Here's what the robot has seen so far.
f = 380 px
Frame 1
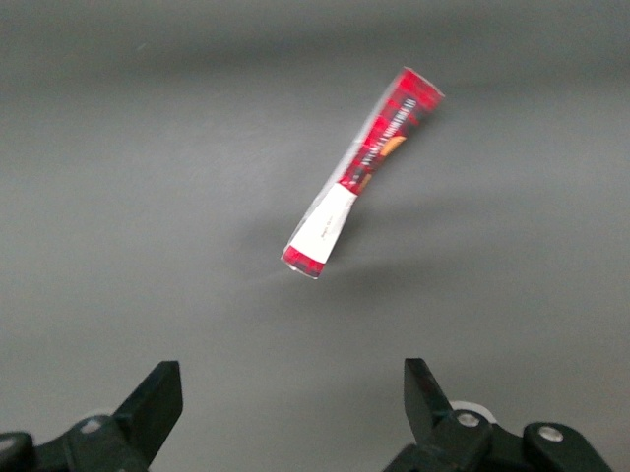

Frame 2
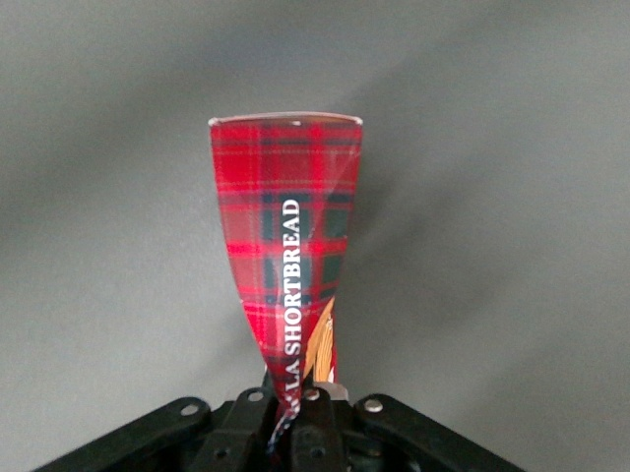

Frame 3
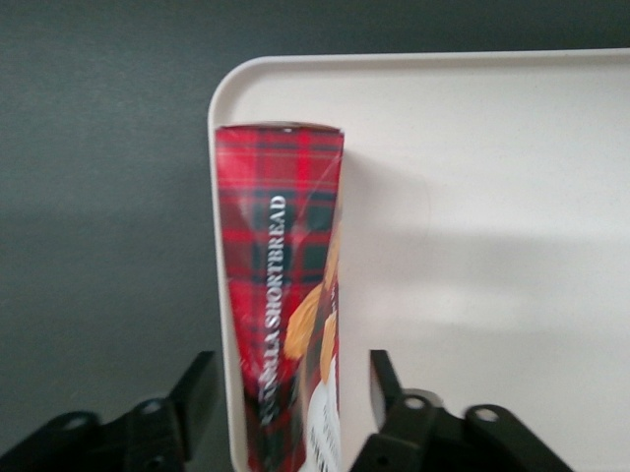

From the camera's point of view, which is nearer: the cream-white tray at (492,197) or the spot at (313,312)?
The spot at (313,312), it seems.
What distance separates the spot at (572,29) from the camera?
About 8.2 in.
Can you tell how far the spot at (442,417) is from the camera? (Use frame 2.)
10.0 in.
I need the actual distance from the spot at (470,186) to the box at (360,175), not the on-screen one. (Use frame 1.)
My estimate is 7.2 in.
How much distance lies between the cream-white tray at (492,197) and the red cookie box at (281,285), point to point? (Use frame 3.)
Around 6.2 in.
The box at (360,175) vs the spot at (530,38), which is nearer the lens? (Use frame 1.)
Pretty sure it's the box at (360,175).
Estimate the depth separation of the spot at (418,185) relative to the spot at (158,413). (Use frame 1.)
I'd say 13.0 in.
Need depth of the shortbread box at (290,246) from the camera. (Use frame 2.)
Roughly 4.1 in from the viewpoint.
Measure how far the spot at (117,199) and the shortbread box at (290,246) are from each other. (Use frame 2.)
About 6.5 in, straight-line.
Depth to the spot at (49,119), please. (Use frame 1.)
17.0 in from the camera.
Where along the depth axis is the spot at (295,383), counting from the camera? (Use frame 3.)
Maybe 4.9 in.
